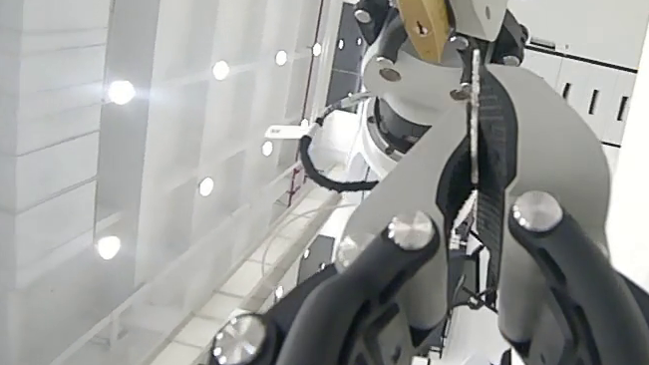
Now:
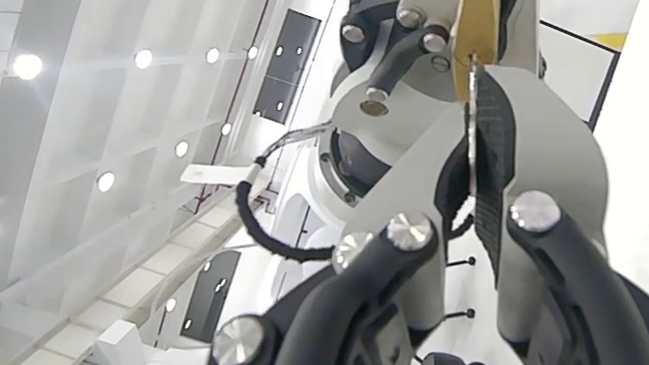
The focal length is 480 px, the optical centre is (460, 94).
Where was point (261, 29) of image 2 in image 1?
[321, 26]
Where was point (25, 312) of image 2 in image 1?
[154, 311]
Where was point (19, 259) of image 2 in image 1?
[142, 265]
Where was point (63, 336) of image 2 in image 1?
[190, 329]
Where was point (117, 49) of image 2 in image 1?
[195, 64]
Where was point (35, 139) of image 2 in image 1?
[137, 156]
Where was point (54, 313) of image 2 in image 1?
[177, 309]
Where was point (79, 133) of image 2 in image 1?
[174, 145]
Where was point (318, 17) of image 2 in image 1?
hidden
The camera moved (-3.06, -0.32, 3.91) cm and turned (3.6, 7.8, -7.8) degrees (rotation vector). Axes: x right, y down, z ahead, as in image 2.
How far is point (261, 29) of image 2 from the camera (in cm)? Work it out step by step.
Match in image 1: (321, 26)
Lens distortion: small
Corrected for the turn = (321, 26) rotated by (-3.6, -7.8, 7.8) degrees = (258, 30)
Parallax in x = 258 − 261 = -3 px, too small to triangulate
Depth ≈ 654.2 cm
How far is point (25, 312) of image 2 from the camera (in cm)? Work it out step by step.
Match in image 1: (154, 311)
Lens distortion: too large to triangulate
Depth ≈ 430.5 cm
